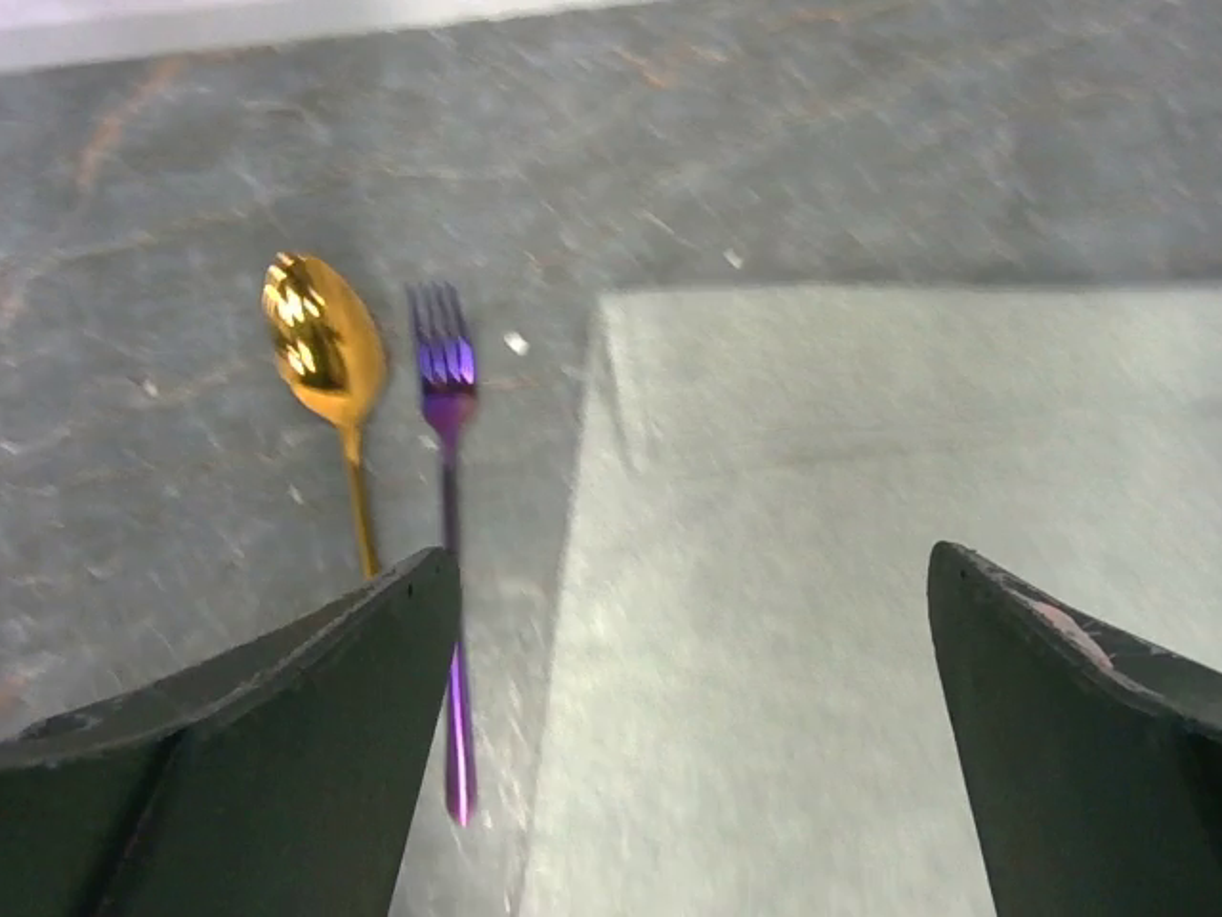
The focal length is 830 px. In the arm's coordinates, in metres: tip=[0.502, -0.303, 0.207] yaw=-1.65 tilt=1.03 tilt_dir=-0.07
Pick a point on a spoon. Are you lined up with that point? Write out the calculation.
Spoon: pixel (325, 335)
Where the gripper would land if lowered straight down: (700, 577)
Gap right in the image: about -0.146 m
Gap up in the image: about 0.094 m
Image right, in the arm's axes = (cos(yaw), sin(yaw)) = (cos(-1.65), sin(-1.65)) = (-0.079, -0.997)
Image up, in the arm's axes = (-sin(yaw), cos(yaw)) = (0.997, -0.079)
Move = gap right * image right + gap up * image up = -0.146 * (-0.079, -0.997) + 0.094 * (0.997, -0.079) = (0.105, 0.138) m
Target = tip + move = (0.502, -0.303) + (0.105, 0.138) = (0.607, -0.165) m
Distance to move = sqrt(0.105^2 + 0.138^2) = 0.173 m
Lined up (within 0.02 m)? 0.173 >= 0.02, so no
